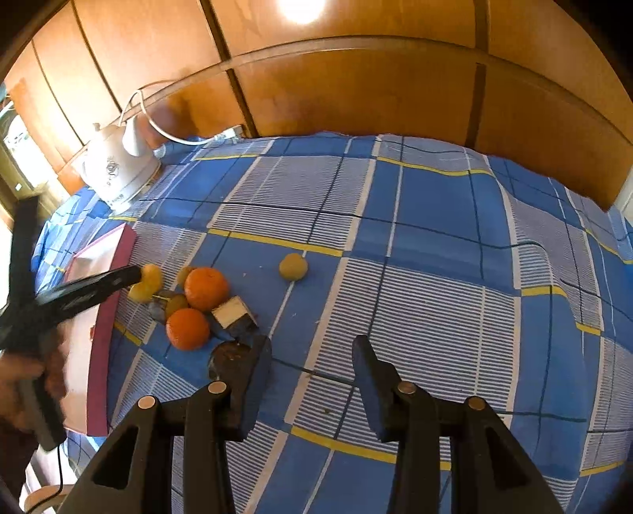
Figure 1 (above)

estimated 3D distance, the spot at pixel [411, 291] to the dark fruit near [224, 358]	16 cm
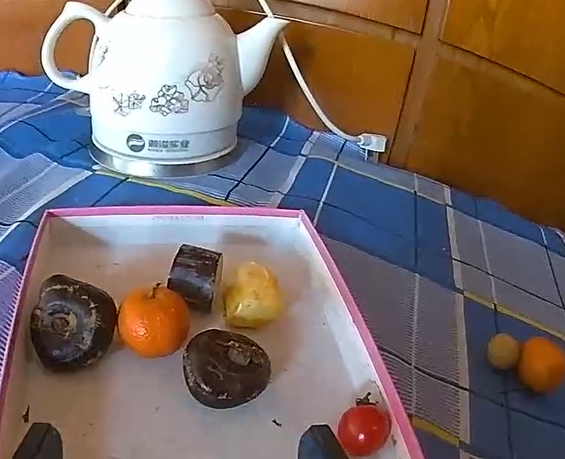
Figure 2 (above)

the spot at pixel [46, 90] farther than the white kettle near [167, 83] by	21 cm
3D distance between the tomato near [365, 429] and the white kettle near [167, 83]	31 cm
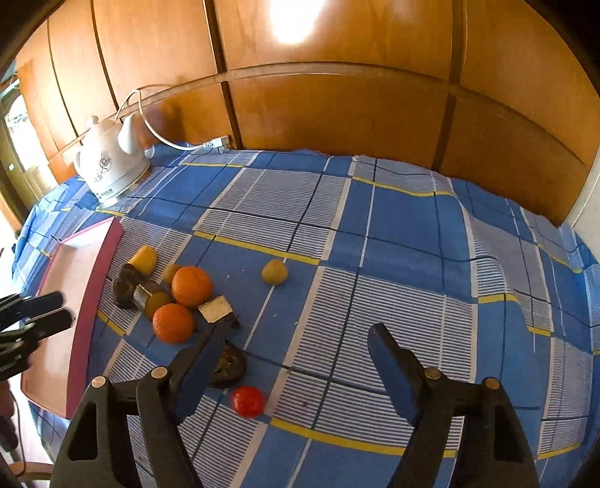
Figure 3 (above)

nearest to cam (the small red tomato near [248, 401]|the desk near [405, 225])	the small red tomato
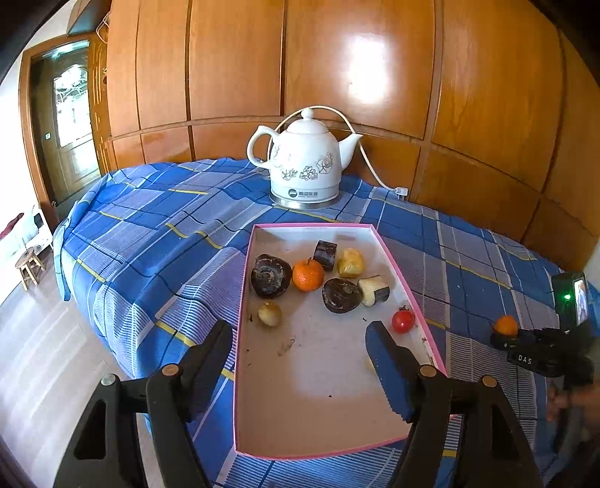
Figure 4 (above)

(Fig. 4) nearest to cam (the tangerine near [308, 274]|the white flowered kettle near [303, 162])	the tangerine
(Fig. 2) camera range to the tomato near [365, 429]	21 cm
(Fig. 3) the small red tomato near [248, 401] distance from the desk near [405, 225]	25 cm
